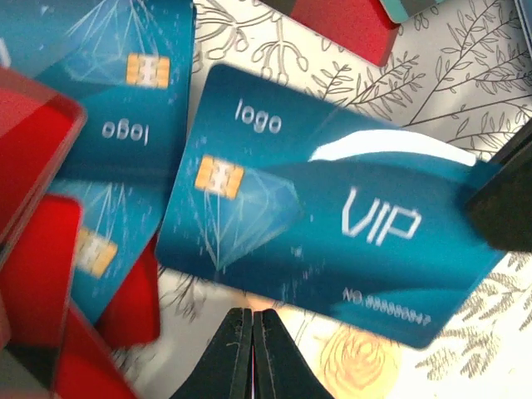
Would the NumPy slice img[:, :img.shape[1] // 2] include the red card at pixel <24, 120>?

yes

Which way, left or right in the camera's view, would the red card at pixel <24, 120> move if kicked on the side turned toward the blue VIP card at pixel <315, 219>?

left

